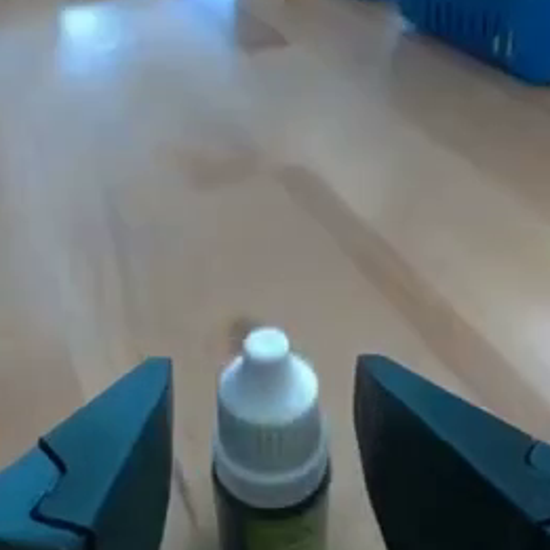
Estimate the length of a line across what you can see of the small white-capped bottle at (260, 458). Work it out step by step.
Physical size ≈ 1.7 cm
Endpoints: (213, 458), (327, 458)
Size in pixels = 327 − 213 = 114 px
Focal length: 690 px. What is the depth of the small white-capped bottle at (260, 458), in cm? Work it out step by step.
Depth = focal length × physical size / size in pixels = 690 × 1.7 / 114 = 10.3 cm
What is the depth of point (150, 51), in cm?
31.3
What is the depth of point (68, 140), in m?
0.25
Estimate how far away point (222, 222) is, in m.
0.20
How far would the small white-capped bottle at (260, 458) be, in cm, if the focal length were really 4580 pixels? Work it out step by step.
Depth = focal length × physical size / size in pixels = 4580 × 1.7 / 114 = 68.3 cm
